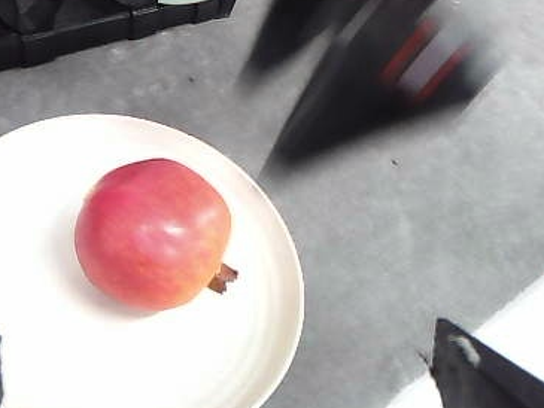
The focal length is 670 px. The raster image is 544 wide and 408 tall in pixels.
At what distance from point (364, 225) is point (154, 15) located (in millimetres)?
219

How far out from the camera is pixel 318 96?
0.240 m

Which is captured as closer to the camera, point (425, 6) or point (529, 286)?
point (425, 6)

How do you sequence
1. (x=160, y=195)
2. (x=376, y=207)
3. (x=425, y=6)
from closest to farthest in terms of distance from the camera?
(x=425, y=6), (x=160, y=195), (x=376, y=207)

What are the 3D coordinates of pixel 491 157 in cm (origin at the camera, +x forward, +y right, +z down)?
(58.3, 18.2, -4.0)

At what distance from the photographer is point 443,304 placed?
0.464m

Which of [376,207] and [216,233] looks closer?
[216,233]

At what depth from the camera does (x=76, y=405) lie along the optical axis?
12.80 inches

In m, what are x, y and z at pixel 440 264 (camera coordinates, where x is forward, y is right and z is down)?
(0.486, 0.117, 0.042)

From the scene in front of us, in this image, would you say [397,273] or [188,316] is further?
[397,273]

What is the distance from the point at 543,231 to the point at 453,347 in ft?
1.537

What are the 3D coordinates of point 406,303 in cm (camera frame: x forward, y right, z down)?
(45.3, 8.7, 6.4)

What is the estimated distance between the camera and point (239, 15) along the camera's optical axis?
56.8 centimetres

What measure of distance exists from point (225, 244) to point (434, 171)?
9.71 inches

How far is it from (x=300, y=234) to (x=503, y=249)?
0.545 ft

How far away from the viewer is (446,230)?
50.8 centimetres

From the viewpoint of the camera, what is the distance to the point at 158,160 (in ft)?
1.136

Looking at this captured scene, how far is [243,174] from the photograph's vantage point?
43.0 centimetres

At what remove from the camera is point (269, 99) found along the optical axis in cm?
52.0

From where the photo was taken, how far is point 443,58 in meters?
0.236

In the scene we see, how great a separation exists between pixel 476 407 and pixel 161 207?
231mm

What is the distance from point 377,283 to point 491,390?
0.352m

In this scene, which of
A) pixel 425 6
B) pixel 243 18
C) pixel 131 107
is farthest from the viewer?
pixel 243 18
